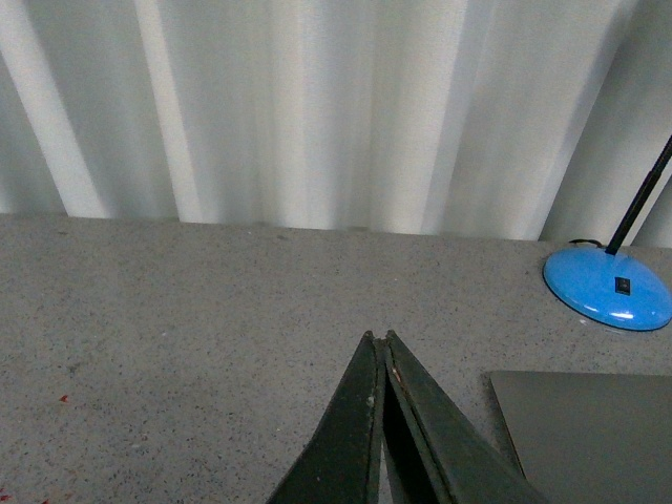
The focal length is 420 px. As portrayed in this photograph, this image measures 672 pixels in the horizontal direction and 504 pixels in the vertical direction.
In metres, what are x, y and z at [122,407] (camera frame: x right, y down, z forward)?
(-0.172, 0.121, 0.335)

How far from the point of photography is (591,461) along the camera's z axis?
314 mm

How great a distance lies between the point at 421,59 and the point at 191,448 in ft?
1.403

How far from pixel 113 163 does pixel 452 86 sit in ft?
1.417

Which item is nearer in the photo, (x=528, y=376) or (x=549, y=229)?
(x=528, y=376)

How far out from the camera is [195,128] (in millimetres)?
497

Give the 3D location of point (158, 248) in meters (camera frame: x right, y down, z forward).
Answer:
(-0.221, -0.012, 0.519)

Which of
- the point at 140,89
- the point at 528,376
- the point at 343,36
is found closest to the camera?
the point at 528,376

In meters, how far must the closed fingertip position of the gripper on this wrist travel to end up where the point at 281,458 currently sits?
0.246

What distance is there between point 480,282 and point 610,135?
252 mm

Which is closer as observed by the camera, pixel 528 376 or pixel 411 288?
pixel 528 376

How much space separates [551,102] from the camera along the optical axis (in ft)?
1.563

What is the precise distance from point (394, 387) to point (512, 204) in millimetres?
542

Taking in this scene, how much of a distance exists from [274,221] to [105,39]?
284 millimetres

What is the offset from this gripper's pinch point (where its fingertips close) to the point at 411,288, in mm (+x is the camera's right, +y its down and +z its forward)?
(78, 13, 380)

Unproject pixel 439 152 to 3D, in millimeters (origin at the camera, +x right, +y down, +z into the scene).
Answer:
(124, -126, 500)

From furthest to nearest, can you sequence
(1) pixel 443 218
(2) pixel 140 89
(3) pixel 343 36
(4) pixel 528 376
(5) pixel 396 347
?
(1) pixel 443 218, (2) pixel 140 89, (3) pixel 343 36, (4) pixel 528 376, (5) pixel 396 347

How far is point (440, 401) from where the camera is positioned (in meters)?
0.075

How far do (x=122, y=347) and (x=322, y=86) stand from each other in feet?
1.105

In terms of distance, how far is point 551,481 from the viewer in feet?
0.983

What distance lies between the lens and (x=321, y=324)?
16.68 inches

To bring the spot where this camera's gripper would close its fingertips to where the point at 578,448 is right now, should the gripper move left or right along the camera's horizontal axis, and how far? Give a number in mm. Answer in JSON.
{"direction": "right", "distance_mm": 179}

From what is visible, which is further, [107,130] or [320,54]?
[107,130]

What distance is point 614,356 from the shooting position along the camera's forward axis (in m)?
0.414

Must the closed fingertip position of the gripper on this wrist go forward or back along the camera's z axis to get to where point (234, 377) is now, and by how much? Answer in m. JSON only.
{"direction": "forward", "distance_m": 0.264}

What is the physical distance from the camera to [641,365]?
16.05 inches

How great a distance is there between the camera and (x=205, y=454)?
0.307 metres
